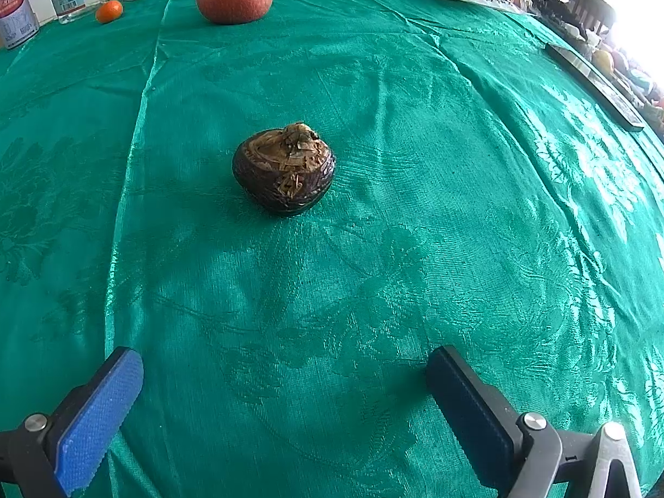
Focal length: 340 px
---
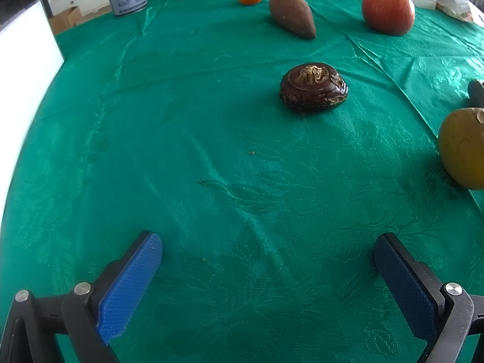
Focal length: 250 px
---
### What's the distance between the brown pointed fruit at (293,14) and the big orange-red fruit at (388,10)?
approx. 4.4in

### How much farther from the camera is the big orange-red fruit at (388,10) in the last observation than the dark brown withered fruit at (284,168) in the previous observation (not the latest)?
3.9in

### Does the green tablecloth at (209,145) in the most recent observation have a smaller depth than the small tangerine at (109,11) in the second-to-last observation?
yes

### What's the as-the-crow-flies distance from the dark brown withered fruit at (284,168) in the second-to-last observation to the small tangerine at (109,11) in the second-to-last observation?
approx. 14.3in

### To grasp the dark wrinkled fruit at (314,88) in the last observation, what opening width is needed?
approx. 1.7in

